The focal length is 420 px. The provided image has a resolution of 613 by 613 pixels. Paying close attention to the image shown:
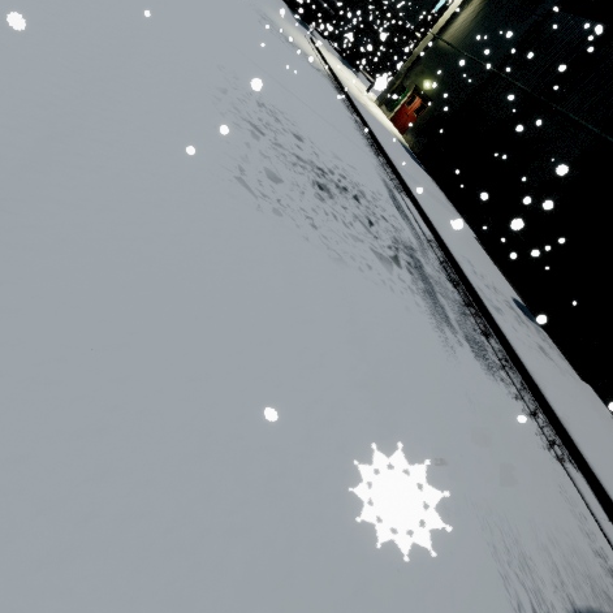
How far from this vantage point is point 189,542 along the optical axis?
2228 mm

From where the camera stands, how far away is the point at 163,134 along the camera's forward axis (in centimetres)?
533

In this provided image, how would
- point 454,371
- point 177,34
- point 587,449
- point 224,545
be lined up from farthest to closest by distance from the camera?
1. point 177,34
2. point 587,449
3. point 454,371
4. point 224,545

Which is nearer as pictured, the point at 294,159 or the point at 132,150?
the point at 132,150

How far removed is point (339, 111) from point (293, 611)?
1763 centimetres

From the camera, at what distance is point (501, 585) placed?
12.4ft

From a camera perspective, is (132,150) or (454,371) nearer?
(132,150)

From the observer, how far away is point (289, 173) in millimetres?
7656

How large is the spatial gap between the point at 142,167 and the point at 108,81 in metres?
1.79

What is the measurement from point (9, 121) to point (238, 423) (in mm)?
3267

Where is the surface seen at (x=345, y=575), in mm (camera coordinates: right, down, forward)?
(256, 1804, 2751)

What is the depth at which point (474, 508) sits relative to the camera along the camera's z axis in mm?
4302

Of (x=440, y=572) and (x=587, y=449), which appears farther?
(x=587, y=449)

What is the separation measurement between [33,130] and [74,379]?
8.60 ft

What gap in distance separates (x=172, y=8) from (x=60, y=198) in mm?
9508

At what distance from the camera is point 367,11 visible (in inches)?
1845

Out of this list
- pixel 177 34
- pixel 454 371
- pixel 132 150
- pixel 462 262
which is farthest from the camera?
pixel 462 262

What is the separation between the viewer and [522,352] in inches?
350

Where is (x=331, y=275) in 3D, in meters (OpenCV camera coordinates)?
(0.33, -0.43, 5.84)

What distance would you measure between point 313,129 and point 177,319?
9.65 m

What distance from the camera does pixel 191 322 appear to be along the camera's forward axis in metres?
3.39

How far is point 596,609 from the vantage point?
4590 millimetres

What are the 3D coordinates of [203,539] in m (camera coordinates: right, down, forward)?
(-0.59, 1.32, 2.30)
